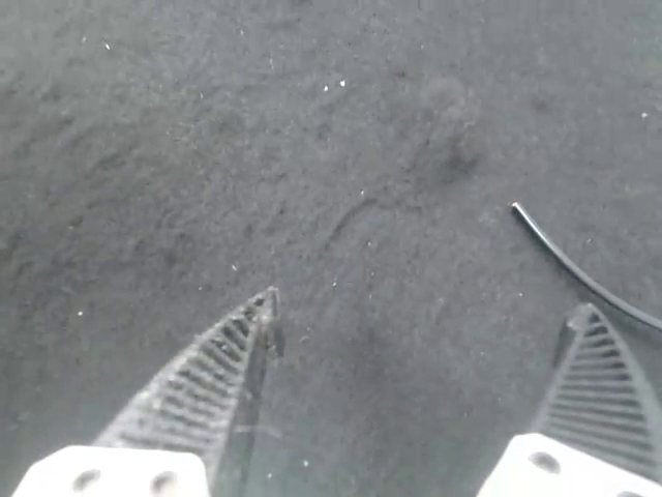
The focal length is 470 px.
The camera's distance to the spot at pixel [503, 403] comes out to 0.157 meters.
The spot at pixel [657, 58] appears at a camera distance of 0.194 meters.
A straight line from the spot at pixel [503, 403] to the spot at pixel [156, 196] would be 0.139 meters long.
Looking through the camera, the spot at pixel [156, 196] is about 0.169 meters away.
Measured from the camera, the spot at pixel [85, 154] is 0.171 meters away.
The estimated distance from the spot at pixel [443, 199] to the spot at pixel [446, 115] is 0.035 meters.
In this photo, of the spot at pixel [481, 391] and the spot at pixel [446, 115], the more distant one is the spot at pixel [446, 115].
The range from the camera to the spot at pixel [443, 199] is 0.174 meters.
